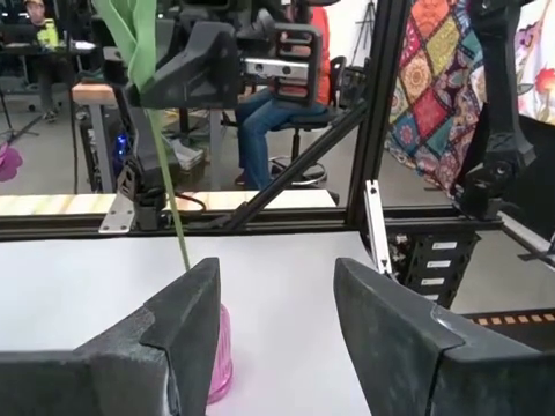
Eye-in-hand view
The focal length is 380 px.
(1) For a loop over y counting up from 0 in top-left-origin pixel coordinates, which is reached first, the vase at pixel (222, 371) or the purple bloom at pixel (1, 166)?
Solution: the purple bloom
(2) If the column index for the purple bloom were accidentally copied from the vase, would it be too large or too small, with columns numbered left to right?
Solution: too large
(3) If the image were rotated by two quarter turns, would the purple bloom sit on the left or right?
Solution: right
